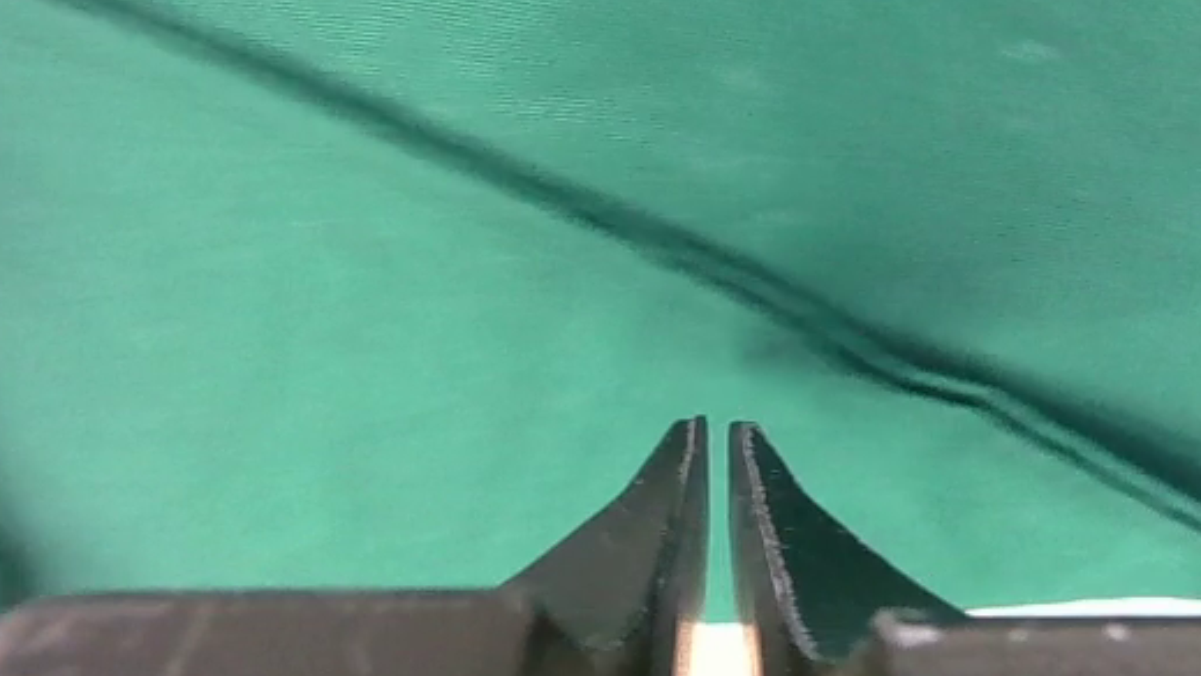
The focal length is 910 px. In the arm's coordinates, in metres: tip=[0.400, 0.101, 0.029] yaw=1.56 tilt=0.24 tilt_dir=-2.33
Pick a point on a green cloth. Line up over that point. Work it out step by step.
Green cloth: pixel (1047, 61)
Spot straight below the gripper: (736, 356)
Gap right in the image ~ 0.041 m
Gap up in the image ~ 0.060 m
Image right, in the arm's axes = (cos(yaw), sin(yaw)) = (cos(1.56), sin(1.56)) = (0.011, 1.000)
Image up, in the arm's axes = (-sin(yaw), cos(yaw)) = (-1.000, 0.011)
Move = gap right * image right + gap up * image up = 0.041 * (0.011, 1.000) + 0.060 * (-1.000, 0.011) = (-0.060, 0.042) m
Target = tip + move = (0.400, 0.101) + (-0.060, 0.042) = (0.340, 0.143) m
Distance to move = sqrt((-0.060)**2 + 0.042**2) = 0.073 m
Already lined up (within 0.02 m)? 0.073 >= 0.02, so no
